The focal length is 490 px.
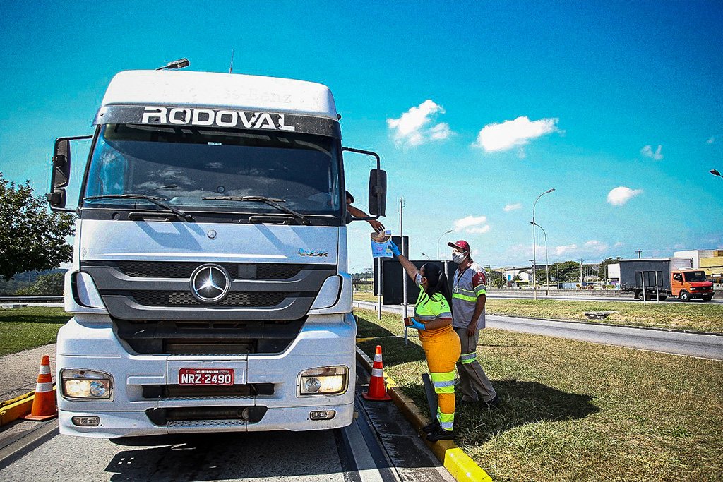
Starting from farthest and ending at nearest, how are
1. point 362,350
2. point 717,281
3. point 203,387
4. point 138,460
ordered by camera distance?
point 717,281 → point 362,350 → point 138,460 → point 203,387

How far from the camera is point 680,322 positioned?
768 inches

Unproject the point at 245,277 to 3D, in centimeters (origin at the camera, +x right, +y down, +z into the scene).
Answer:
(-91, 29, 383)

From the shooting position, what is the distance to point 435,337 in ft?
15.6

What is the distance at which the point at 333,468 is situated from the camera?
13.8 feet

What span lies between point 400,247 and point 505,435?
746 cm

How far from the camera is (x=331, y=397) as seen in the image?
12.8 ft

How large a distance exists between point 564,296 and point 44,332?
46.0 metres

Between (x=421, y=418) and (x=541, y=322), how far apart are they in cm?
1811

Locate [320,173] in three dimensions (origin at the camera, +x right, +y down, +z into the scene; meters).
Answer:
(-0.37, -0.60, 4.39)

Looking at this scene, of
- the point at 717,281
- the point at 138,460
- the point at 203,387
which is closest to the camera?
the point at 203,387

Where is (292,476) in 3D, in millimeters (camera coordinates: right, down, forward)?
(-565, 1931, 4012)

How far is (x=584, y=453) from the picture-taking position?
4246 mm

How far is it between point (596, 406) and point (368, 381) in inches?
141

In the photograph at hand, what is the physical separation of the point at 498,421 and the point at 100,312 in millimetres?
3993

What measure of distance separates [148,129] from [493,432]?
433 cm

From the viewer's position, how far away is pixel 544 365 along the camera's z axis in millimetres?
8703

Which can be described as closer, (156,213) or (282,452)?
(156,213)

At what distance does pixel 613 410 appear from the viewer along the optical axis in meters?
5.63

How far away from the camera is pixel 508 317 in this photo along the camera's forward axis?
977 inches

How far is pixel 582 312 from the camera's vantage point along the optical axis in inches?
990

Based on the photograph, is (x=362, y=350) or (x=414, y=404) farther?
(x=362, y=350)

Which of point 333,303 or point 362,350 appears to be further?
point 362,350
